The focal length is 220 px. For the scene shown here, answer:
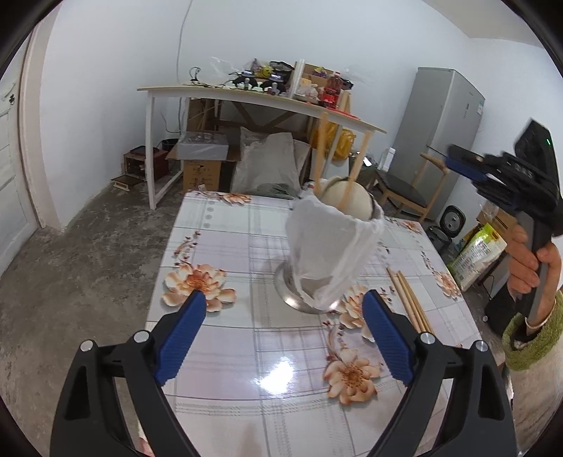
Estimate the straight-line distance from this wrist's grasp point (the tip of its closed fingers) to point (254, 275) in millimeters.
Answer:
220

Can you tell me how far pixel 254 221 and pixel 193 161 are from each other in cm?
87.8

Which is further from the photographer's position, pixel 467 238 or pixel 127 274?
pixel 467 238

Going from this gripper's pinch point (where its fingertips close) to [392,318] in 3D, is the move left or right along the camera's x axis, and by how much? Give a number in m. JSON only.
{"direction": "right", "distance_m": 0.050}

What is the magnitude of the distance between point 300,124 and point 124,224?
165.1cm

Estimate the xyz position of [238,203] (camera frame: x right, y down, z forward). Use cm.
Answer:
(-9.8, -7.6, 48.2)

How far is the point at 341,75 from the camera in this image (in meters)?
1.480

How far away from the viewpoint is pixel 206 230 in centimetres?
39.9

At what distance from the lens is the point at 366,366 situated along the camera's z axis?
249 millimetres

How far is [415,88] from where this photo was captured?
158.5 cm

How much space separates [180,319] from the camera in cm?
8.2

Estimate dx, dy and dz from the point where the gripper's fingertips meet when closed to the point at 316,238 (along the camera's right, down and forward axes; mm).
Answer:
(37, -33, 103)

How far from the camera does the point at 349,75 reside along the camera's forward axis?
4.784 ft

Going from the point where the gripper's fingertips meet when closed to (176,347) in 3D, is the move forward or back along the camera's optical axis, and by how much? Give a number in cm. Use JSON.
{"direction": "back", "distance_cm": 5.7}

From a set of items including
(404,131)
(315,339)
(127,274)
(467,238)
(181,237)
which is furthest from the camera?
(404,131)

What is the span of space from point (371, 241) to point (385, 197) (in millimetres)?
1109

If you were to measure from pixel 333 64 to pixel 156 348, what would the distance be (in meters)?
2.391

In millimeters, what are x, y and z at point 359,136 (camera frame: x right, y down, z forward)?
(826, -1068, 2015)

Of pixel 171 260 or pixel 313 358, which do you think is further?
pixel 171 260

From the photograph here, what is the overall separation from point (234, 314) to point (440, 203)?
2.495 m

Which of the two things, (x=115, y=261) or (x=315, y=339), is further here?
(x=115, y=261)

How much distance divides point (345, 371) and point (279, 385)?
91 mm

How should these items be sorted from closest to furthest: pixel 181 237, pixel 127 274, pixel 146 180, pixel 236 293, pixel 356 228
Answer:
pixel 356 228 → pixel 236 293 → pixel 181 237 → pixel 127 274 → pixel 146 180

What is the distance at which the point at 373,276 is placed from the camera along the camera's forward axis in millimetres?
405

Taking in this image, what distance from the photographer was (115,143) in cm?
115.2

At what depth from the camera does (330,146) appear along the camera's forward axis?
1475 millimetres

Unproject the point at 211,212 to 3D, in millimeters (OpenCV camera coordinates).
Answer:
(-148, -52, 437)
